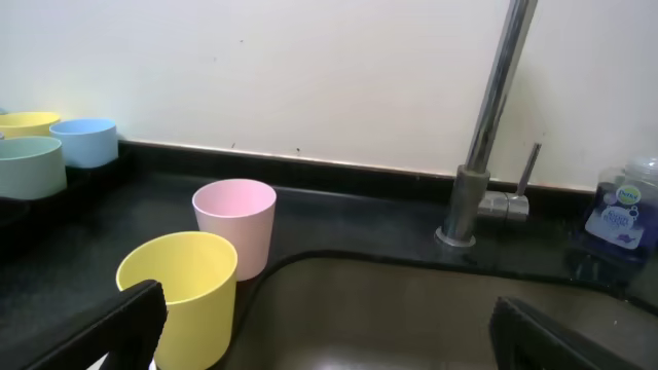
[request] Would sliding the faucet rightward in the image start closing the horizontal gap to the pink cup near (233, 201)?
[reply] no
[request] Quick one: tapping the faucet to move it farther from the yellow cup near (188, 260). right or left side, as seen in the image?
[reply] left
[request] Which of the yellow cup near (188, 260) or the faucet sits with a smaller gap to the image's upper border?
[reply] the faucet
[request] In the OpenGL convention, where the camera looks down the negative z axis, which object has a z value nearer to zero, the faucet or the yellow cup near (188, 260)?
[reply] the yellow cup
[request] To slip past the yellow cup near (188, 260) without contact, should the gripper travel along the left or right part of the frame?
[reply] right
